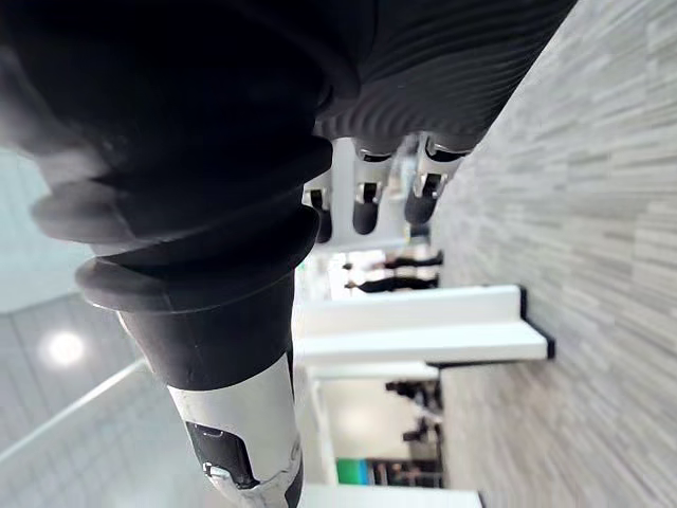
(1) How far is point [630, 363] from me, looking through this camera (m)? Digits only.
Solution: 1.127
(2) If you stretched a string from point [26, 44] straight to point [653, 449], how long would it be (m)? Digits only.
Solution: 1.623
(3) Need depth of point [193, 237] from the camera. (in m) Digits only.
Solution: 0.059
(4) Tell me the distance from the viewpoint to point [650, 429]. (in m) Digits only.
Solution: 1.046
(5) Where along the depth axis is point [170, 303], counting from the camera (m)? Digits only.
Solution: 0.060
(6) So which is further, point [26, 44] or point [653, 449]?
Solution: point [653, 449]
